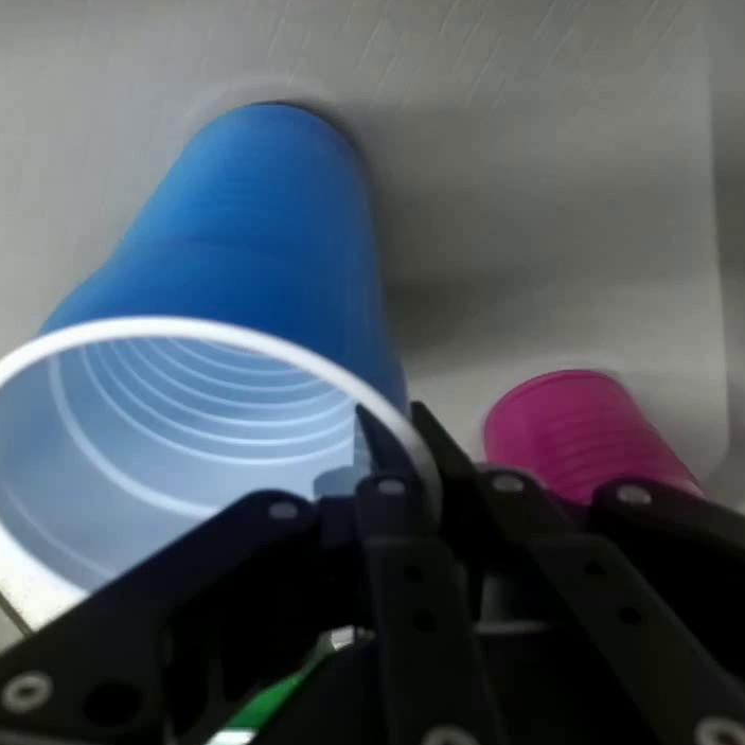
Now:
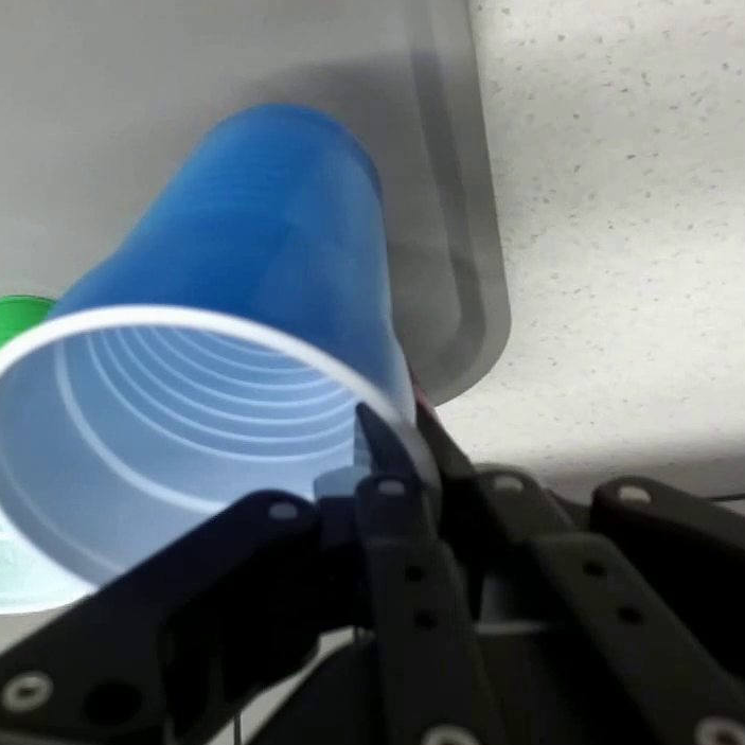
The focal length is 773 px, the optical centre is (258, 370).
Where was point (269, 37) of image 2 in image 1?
[555, 163]
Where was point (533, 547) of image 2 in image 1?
on the gripper
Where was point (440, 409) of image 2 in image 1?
hidden
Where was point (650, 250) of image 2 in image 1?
out of view
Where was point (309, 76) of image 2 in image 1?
[595, 202]
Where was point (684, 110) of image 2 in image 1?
out of view
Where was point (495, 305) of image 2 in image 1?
out of view
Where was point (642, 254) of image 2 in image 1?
out of view
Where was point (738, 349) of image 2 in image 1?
out of view
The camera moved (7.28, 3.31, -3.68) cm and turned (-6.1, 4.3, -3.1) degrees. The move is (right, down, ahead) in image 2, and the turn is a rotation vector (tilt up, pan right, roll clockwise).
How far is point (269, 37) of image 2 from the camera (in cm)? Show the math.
Same point in image 1: (555, 163)
Lens distortion: small
Without the rotation = (555, 163) rotated by (6.1, -4.3, 3.1) degrees = (512, 94)
Parallax in x = 512 − 269 = 243 px
Pixels from centre = 512 − 258 = 254 px
Depth = (focal length × move right − pixels from centre × move ahead) / parallax = (773 × 7.28 − 254 × (-3.68)) / 243 = (5627.44 − (-934.72)) / 243 = 6562.16 / 243 = 27.0 cm
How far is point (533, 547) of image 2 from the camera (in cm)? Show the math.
Same point in image 1: it moves with the camera, so can't triangulate
Depth ≈ 10.1 cm
